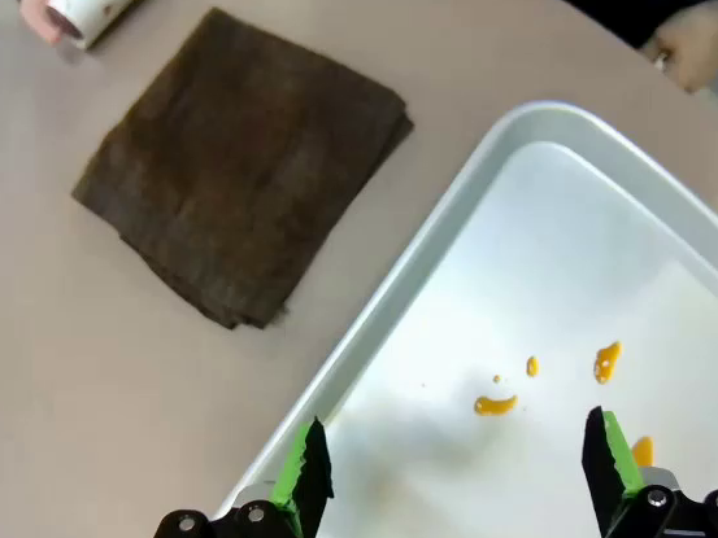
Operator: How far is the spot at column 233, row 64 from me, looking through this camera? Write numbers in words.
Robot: twenty-seven centimetres
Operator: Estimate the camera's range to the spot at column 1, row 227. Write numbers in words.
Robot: twenty-seven centimetres
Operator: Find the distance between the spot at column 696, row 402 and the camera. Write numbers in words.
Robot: twenty-three centimetres
